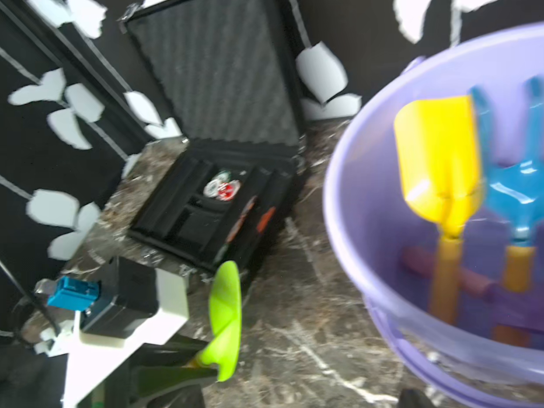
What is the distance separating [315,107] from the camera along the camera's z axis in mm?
563

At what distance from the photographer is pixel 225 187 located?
0.510m

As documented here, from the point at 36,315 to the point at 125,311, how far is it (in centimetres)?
60.8

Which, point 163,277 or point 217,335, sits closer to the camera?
point 163,277

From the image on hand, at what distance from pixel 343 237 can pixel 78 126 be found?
2.495 feet

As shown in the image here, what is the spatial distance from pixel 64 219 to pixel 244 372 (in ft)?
1.915

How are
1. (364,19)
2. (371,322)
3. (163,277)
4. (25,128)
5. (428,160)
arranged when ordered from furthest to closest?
(25,128)
(364,19)
(371,322)
(428,160)
(163,277)

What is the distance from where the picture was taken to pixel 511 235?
216mm

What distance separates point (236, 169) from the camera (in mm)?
548

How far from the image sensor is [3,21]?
2.072 feet

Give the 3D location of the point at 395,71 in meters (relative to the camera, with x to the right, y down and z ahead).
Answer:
(0.191, -0.187, 0.454)

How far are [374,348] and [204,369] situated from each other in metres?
0.169

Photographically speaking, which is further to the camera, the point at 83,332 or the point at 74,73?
the point at 74,73

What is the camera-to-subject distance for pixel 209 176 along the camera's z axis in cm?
56.6

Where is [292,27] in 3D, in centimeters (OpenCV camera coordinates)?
(3.4, -24.6, 46.9)

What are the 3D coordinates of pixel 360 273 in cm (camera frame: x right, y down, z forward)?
(4.7, 3.5, 14.9)

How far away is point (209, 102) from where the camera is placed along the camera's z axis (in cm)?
52.2

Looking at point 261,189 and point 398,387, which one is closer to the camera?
point 398,387

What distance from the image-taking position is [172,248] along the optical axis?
455mm

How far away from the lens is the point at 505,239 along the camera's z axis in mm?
231

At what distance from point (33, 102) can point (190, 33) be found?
0.429m

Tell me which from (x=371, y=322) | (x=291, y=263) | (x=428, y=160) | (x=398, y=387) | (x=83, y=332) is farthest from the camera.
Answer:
(x=291, y=263)

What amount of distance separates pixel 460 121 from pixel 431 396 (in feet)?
0.724
